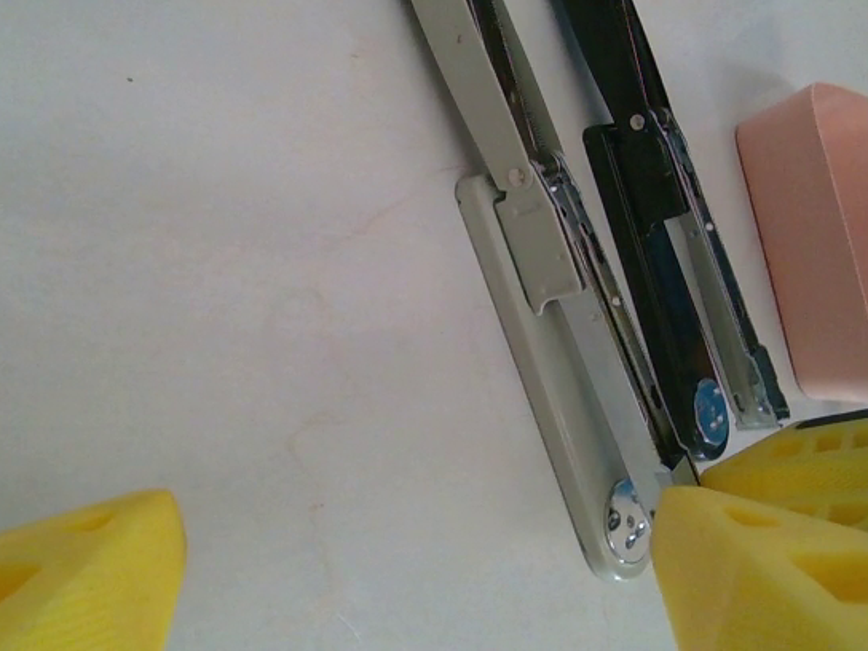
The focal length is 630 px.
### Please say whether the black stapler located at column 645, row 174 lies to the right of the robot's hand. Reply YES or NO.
YES.

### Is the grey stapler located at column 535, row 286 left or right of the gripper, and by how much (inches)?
Right 1.6 inches.

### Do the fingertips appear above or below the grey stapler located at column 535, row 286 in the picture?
Below.

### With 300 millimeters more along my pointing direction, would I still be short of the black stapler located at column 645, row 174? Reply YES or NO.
NO.

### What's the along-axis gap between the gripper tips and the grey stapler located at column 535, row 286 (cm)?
11.7 centimeters.

